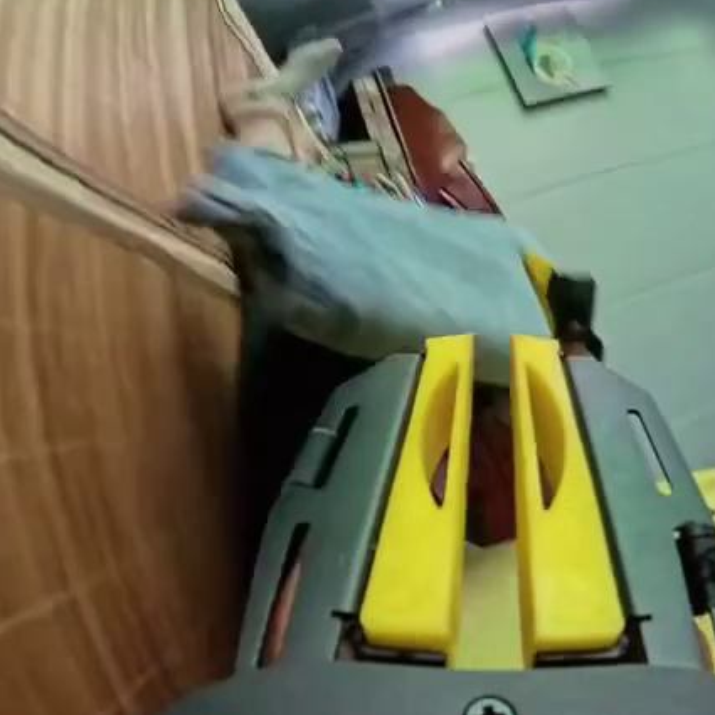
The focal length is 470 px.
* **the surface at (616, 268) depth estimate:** 1.7 metres
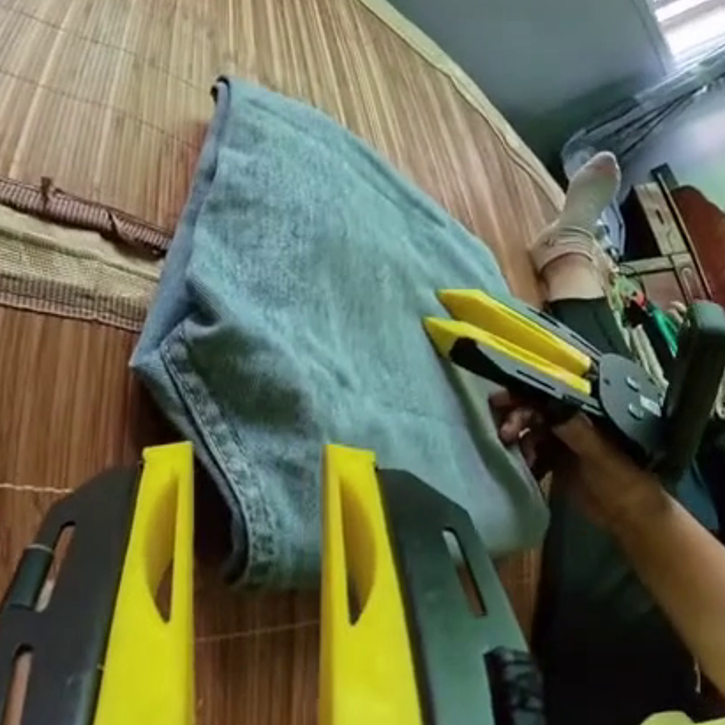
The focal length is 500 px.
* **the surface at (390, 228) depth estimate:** 0.4 metres
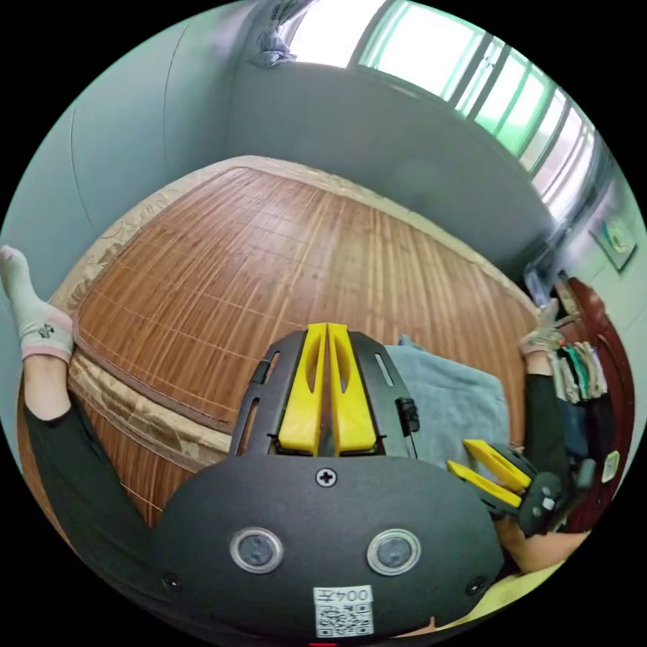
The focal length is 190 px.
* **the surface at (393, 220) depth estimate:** 0.5 metres
